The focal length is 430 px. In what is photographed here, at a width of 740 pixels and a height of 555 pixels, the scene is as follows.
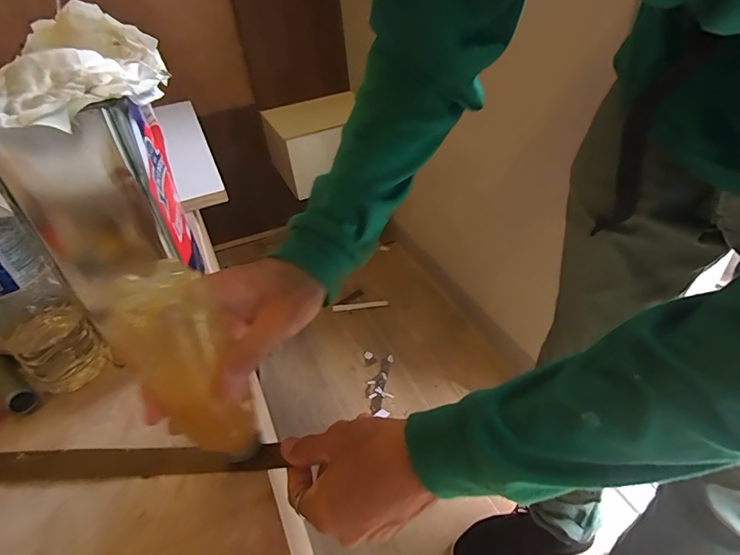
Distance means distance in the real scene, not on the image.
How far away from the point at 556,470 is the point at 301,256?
215mm

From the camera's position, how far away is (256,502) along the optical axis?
0.311 metres

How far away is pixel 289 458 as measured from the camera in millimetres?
323

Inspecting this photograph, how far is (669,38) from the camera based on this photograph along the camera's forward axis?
0.372 m

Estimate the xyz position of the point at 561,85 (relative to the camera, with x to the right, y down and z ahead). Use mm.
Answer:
(311, -311, 713)

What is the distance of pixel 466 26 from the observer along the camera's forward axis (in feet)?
1.052

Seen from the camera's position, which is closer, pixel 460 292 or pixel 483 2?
pixel 483 2

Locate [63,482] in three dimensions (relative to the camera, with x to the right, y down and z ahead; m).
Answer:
(-0.239, 0.160, 0.334)

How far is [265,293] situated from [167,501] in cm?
17.6

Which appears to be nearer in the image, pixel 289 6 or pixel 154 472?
pixel 154 472

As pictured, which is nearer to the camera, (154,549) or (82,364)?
(154,549)

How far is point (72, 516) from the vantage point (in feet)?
1.034

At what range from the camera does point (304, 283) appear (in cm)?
31.8

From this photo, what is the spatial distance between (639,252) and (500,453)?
0.375 meters

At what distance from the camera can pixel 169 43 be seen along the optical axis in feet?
4.247

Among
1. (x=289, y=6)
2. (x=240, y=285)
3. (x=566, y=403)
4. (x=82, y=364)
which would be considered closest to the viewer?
(x=566, y=403)

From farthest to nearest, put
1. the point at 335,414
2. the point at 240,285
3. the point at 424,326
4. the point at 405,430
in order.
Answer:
the point at 424,326 > the point at 335,414 > the point at 240,285 > the point at 405,430

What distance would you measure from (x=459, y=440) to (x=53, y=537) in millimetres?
298

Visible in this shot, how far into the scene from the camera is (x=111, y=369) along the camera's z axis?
1.421 ft

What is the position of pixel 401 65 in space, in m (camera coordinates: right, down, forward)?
(0.025, -0.167, 0.342)

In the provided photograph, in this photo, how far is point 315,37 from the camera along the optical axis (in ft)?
5.374

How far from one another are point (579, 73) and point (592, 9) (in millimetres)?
93

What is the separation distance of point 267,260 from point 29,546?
0.261 meters
